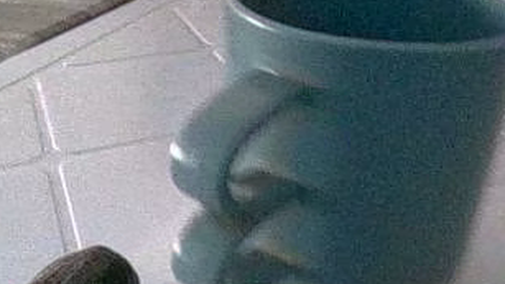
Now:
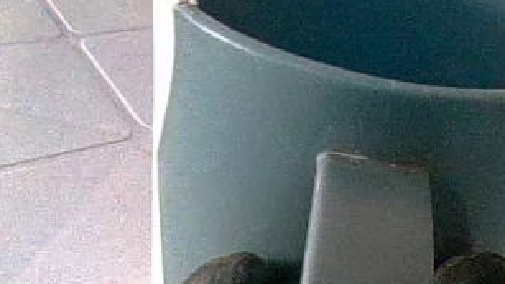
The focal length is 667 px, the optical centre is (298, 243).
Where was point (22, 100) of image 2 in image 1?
[176, 92]
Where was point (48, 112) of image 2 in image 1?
[196, 99]
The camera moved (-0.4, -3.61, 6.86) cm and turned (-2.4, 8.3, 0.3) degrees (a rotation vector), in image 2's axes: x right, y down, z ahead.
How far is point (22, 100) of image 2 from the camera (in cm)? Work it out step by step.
In image 1: (176, 92)
Lens distortion: small
With the camera's turn undone = (176, 92) rotated by (2.4, -8.3, -0.3) degrees = (70, 57)
Shift in x = 70 - 22 = 48 px
Pixels from centre = 70 - 298 = -228 px
Depth = (focal length * move right - pixels from centre * move ahead) / shift = (667 * (-0.4) - (-228) * 6.86) / 48 = (-266.8 - (-1564.08)) / 48 = 1297.28 / 48 = 27.0 cm
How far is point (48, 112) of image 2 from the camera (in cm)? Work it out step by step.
In image 1: (196, 99)
Lens distortion: small
With the camera's turn undone = (196, 99) rotated by (2.4, -8.3, -0.3) degrees = (92, 65)
Shift in y = 65 - 112 = -47 px
Pixels from centre = 65 - 243 = -178 px
Depth = (focal length * move down - pixels from centre * move ahead) / shift = (667 * (-3.61) - (-178) * 6.86) / (-47) = (-2407.87 - (-1221.08)) / (-47) = -1186.79 / (-47) = 25.3 cm
